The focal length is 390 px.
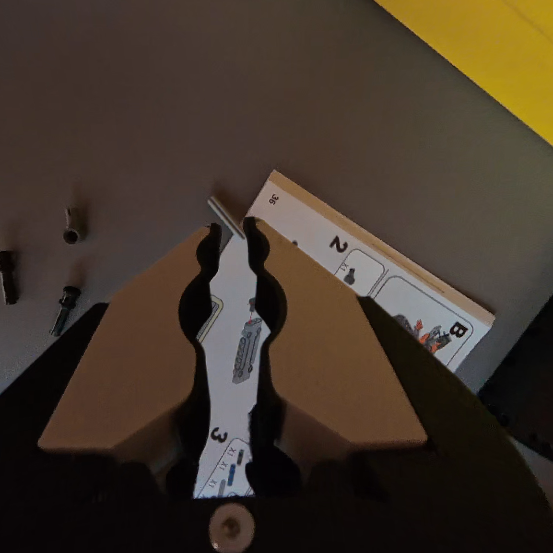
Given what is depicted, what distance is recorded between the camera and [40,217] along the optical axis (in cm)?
16.0

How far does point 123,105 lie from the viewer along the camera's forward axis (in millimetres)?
155

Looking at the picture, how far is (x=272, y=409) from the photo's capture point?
0.240ft

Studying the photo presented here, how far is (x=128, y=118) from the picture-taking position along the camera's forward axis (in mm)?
156

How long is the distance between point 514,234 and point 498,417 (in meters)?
0.08

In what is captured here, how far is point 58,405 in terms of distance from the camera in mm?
68

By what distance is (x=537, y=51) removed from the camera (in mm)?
128

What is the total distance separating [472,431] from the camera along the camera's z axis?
71mm

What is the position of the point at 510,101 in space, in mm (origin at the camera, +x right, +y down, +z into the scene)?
(94, -72, 167)

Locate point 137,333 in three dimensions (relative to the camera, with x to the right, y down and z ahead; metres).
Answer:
(-0.032, 0.013, 0.084)

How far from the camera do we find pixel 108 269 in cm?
16.8

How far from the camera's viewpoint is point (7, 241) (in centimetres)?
16.0

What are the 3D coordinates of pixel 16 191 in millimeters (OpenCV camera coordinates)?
(-115, -37, 156)
